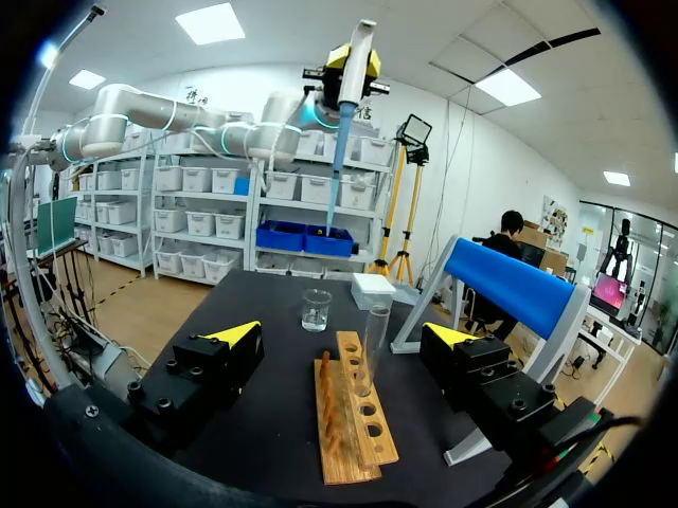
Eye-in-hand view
From the lens, the tube at pixel (374, 339) is about 0.7 ft away.
Pixel (194, 169) and the tube at pixel (374, 339) are 7.1 ft apart.
Of pixel (194, 169) and the pipette at pixel (344, 96), the more remote from the camera is pixel (194, 169).
The range from the camera to pixel (354, 370) is 0.9 ft.
Pixel (480, 230) appears at a camera distance of 8.9 ft.
The real-world distance between pixel (354, 370) and the pipette at pixel (344, 96) is approximately 1.1 ft.
